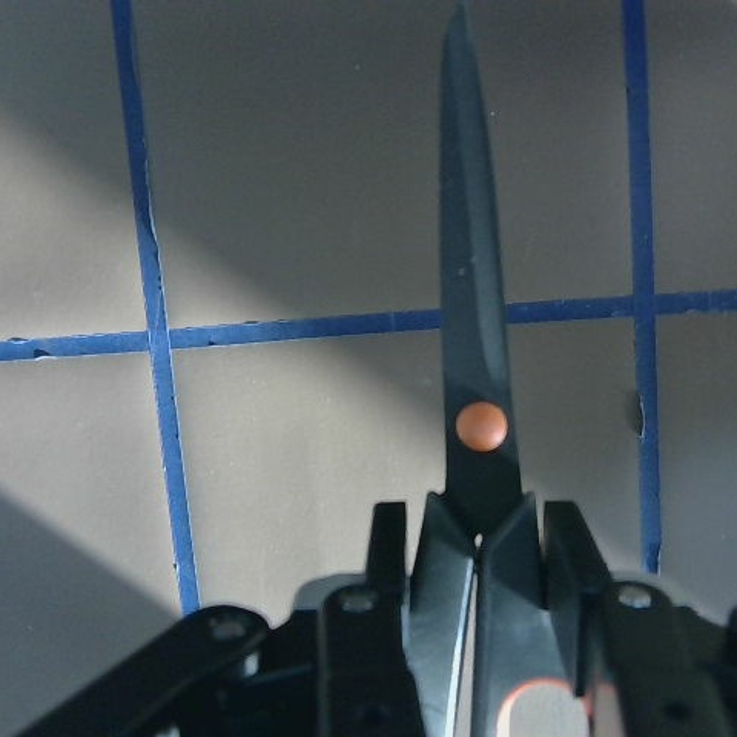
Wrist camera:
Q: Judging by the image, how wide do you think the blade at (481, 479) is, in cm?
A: Best guess: 1.2 cm.
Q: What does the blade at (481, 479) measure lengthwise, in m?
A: Estimated 0.102 m.
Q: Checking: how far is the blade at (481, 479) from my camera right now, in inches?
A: It's 5.7 in away.
